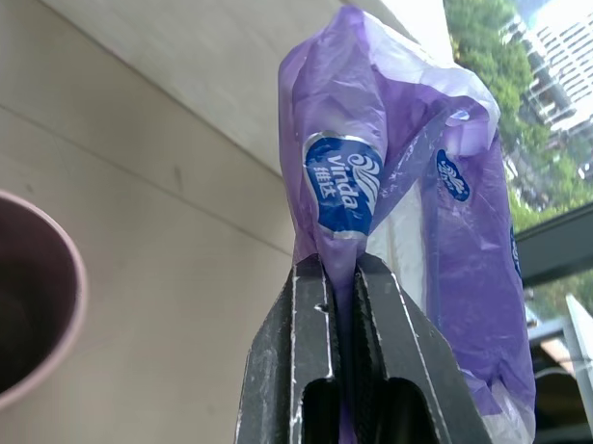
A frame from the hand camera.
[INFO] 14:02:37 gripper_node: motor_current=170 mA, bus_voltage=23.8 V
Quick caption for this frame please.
A dark gripper is pinching a crumpled purple Vinda plastic wrapper above a beige tiled floor, near a window.
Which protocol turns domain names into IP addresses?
DNS
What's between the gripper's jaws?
a purple plastic wrapper
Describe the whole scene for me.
Two dark, scuffed gripper fingers hold a purple and clear plastic wrapper with blue logo labels over a beige tiled floor. The rim of a round, dark-inside container shows at the left edge. At the upper right, green trees and a tall building are visible outside.
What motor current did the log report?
170 mA
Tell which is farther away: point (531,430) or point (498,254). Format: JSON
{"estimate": "point (498,254)"}
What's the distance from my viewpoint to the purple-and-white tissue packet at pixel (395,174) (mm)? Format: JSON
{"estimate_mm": 121}
